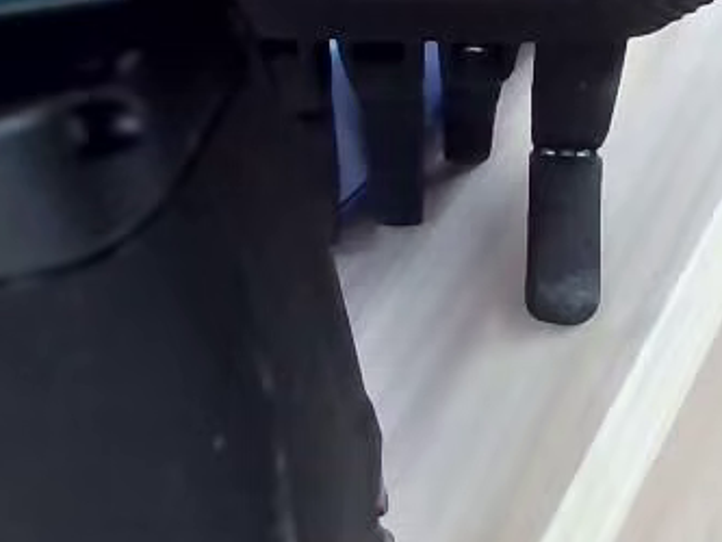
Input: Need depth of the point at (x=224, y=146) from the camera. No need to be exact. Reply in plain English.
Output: I'd estimate 5 cm.
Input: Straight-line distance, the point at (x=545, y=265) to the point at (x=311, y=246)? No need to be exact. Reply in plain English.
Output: Roughly 8 cm.
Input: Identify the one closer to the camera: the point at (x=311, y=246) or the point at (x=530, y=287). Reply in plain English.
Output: The point at (x=311, y=246) is the nearer one.
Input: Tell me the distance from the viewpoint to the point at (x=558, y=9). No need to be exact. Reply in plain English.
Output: Roughly 7 cm from the viewpoint.
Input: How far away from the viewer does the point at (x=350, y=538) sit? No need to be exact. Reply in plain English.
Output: Approximately 7 cm.
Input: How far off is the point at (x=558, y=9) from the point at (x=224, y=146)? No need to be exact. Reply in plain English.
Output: Roughly 5 cm in a straight line.
